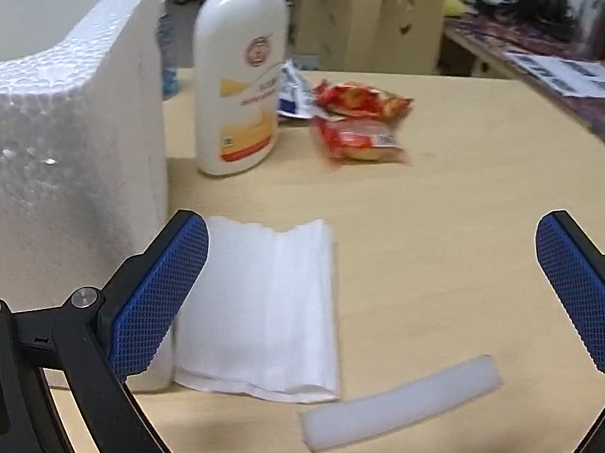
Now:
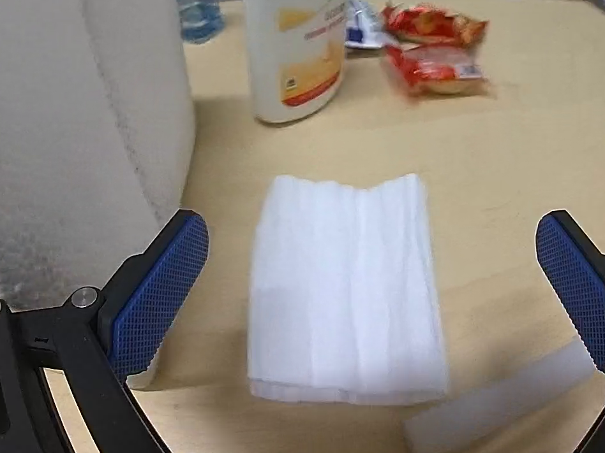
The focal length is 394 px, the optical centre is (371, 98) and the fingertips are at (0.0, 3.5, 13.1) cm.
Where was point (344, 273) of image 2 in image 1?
[259, 294]
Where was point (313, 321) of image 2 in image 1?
[231, 329]
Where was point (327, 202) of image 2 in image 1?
[251, 239]
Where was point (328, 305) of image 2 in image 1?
[245, 318]
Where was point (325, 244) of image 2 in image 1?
[246, 271]
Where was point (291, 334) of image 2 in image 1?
[213, 338]
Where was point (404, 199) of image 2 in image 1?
[311, 239]
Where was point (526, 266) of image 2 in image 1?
[426, 297]
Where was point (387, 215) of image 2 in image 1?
[297, 252]
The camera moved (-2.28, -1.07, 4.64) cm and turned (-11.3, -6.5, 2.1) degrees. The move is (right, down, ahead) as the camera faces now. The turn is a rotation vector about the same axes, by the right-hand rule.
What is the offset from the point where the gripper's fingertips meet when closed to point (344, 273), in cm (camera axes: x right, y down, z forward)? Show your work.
In image 1: (259, 294)
Lens distortion: too large to triangulate
Depth ≈ 16.7 cm
Right of the camera ≈ -1.2 cm
Down from the camera ≈ 8.0 cm
From the fingertips = (right, down, depth) - fingertips = (-1.2, 8.0, 16.7) - (0.0, 3.5, 13.1) = (-1.2, 4.5, 3.6) cm
Is that point where the fingertips would close? no
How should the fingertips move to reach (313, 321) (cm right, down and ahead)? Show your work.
In image 1: (231, 329)
Lens distortion: too large to triangulate
Depth ≈ 14.6 cm
Right of the camera ≈ -2.5 cm
Down from the camera ≈ 9.4 cm
From the fingertips = (right, down, depth) - fingertips = (-2.5, 9.4, 14.6) - (0.0, 3.5, 13.1) = (-2.5, 5.9, 1.5) cm
Is that point where the fingertips would close? no
